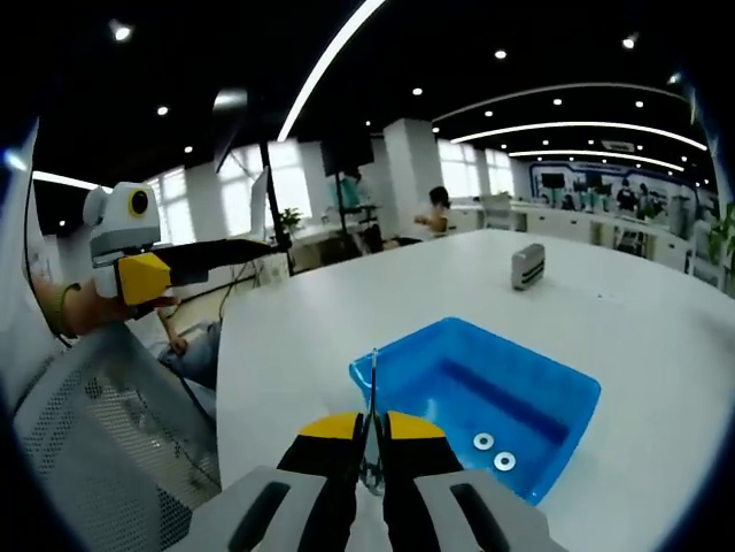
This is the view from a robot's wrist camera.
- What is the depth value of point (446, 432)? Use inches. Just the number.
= 6.4
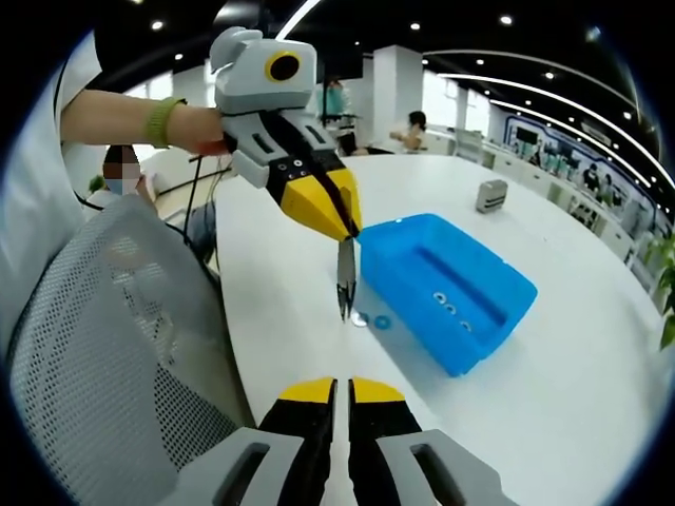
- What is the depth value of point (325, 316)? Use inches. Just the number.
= 8.1
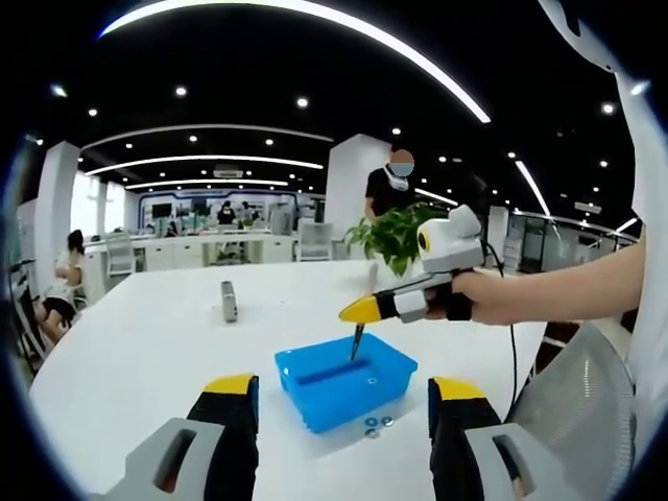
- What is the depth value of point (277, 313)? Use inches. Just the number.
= 21.2
